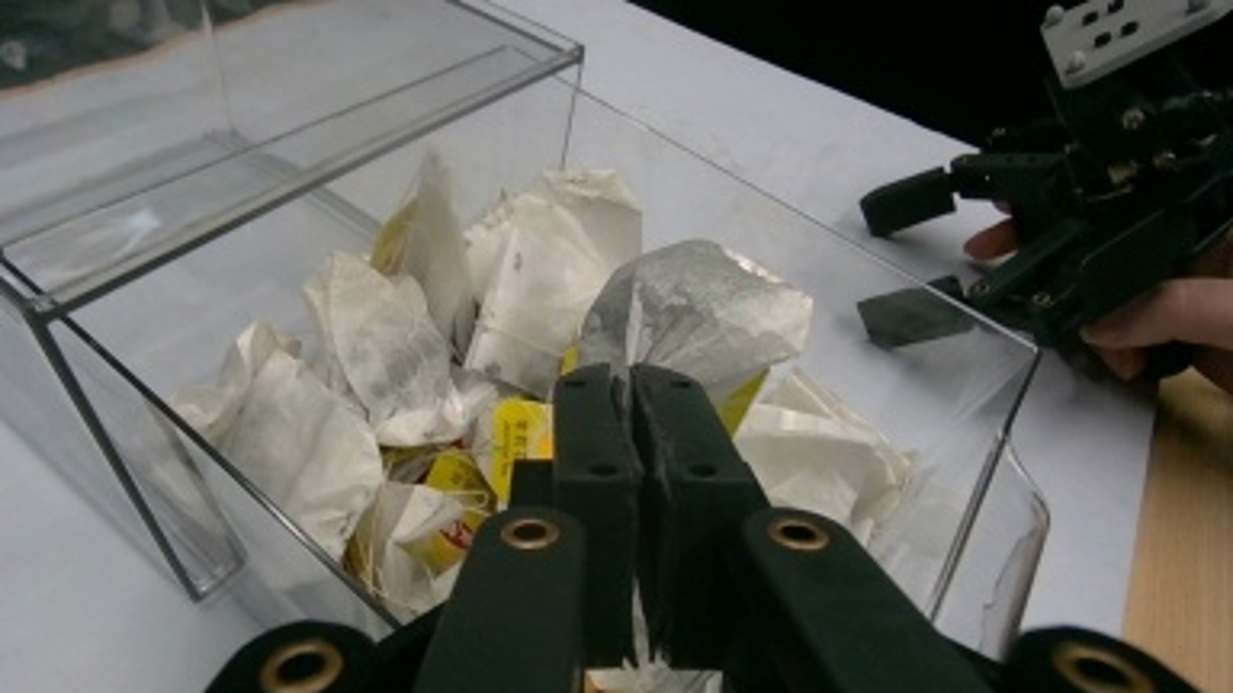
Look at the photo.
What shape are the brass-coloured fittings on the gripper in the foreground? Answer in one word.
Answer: Round
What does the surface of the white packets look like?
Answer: The white packets look thin, papery and wrinkled.
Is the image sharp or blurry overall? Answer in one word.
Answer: Blurry
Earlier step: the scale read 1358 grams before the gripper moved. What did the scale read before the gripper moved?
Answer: The scale read 1358 grams before the gripper moved.
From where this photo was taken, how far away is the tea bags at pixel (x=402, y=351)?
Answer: 176 millimetres.
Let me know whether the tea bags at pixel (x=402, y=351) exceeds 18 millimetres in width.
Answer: Yep.
